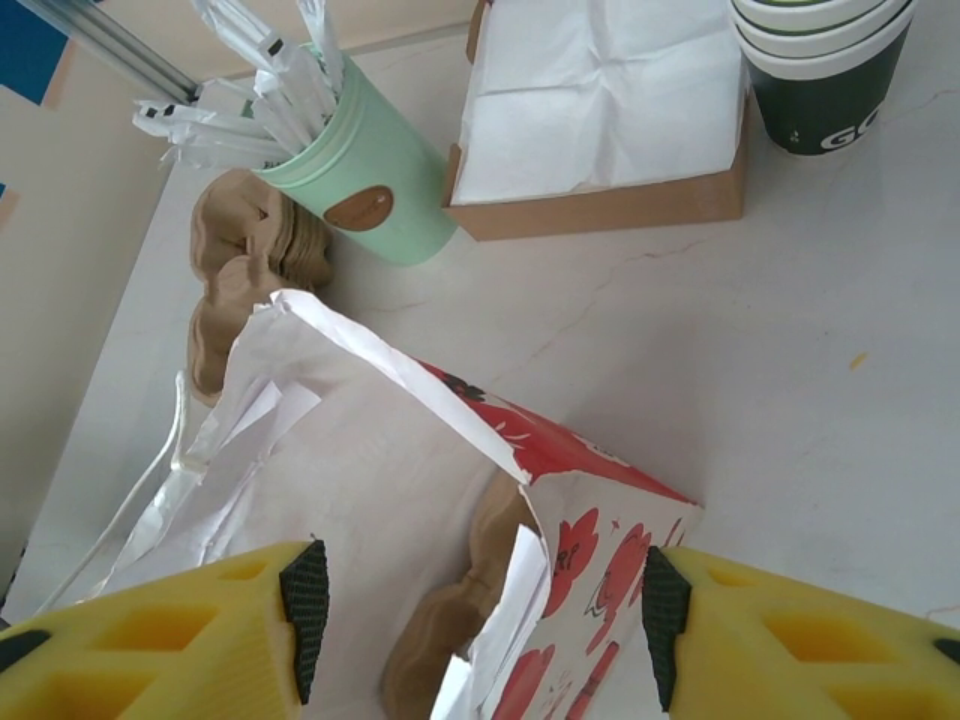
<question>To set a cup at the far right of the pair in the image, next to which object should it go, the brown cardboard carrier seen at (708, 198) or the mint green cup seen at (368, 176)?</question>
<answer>the brown cardboard carrier</answer>
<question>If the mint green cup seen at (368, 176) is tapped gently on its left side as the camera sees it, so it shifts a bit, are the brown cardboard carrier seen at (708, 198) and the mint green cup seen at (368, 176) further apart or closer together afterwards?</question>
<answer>closer together</answer>
